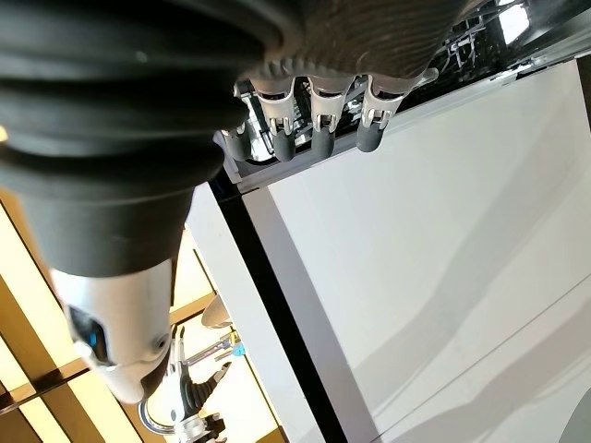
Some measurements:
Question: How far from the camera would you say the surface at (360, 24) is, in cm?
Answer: 6.4 centimeters

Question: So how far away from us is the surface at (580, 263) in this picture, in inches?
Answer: 20.4 inches

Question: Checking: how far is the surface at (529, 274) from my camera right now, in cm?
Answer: 48.1 centimeters

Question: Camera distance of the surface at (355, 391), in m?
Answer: 0.399 meters

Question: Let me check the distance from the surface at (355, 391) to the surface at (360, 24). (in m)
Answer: 0.432 meters

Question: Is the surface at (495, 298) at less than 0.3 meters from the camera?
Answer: no

